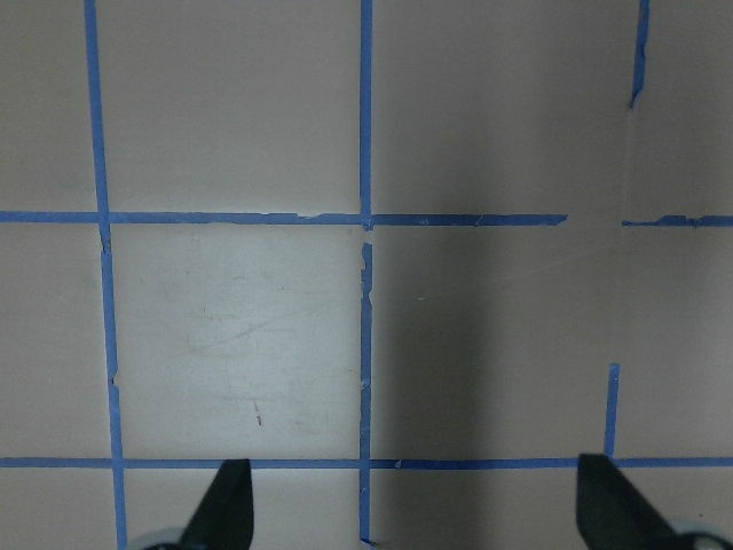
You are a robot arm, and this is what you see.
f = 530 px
Question: What is the Euclidean distance between the surface at (418, 497) and the surface at (513, 171)?
1. 33.2 centimeters 2. 71.0 centimeters
Answer: 1.

Question: What is the distance between the camera and the surface at (418, 497)?
1. 12.6 centimeters 2. 53.2 centimeters 3. 25.8 centimeters 4. 109.4 centimeters
Answer: 2.

Question: Let me check the distance from the surface at (574, 285) to the surface at (326, 83).
1. 46.3 centimeters 2. 113.2 centimeters 3. 29.6 centimeters 4. 72.4 centimeters
Answer: 3.

